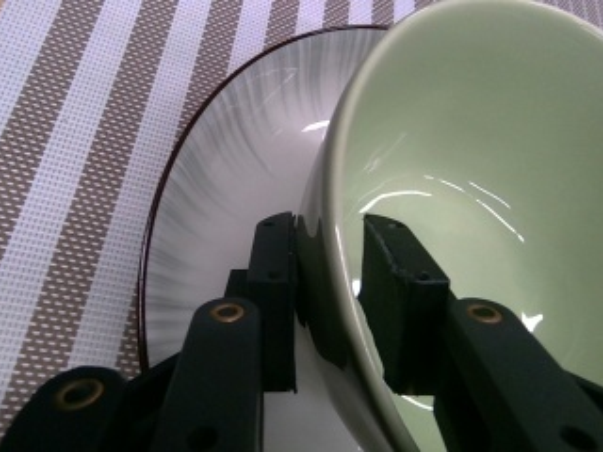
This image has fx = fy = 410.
Estimate depth: the spot at (x=61, y=341).
(A) 32.5 centimetres
(B) 10.5 centimetres
(C) 18.5 centimetres
(D) 6.0 centimetres
=> B
Tell which is farther away: the placemat at (x=17, y=189) or the pale green bowl at (x=507, y=189).
(A) the pale green bowl
(B) the placemat
=> A
The pale green bowl at (x=507, y=189) and the placemat at (x=17, y=189): distance?
(A) 14.7 centimetres
(B) 8.2 centimetres
=> A
From this vantage point, how far off is the spot at (x=492, y=211)?
(A) 14.0 centimetres
(B) 9.7 centimetres
=> A
